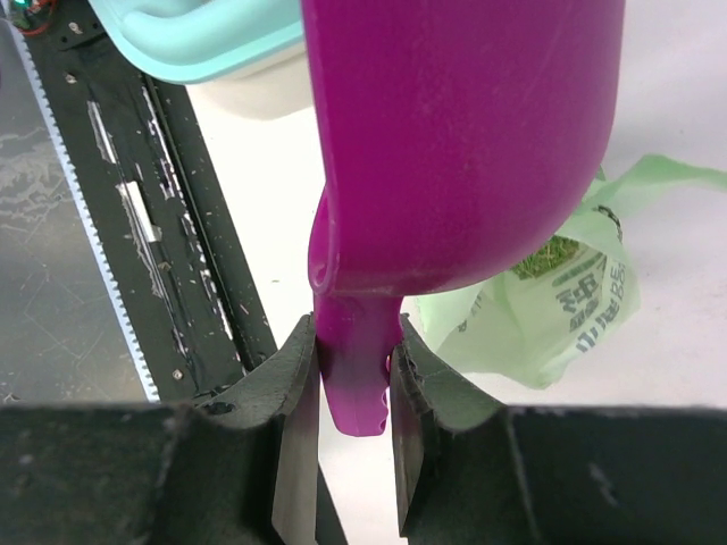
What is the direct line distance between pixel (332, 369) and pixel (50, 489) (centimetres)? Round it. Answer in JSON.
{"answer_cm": 10}
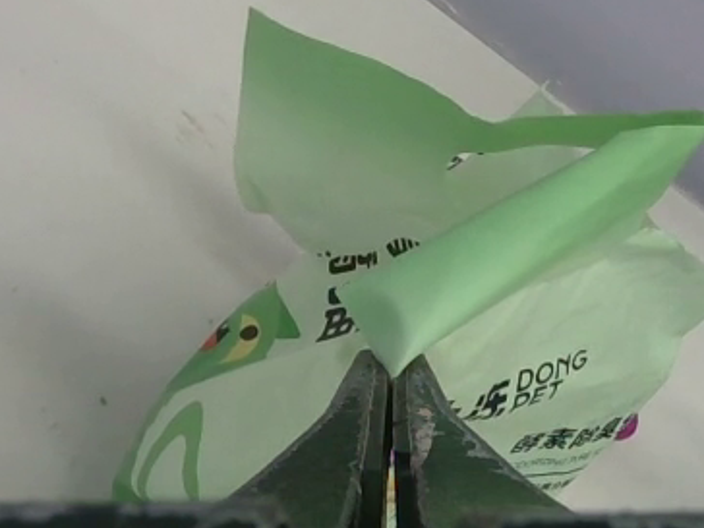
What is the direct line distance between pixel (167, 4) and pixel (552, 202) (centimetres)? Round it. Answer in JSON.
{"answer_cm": 50}
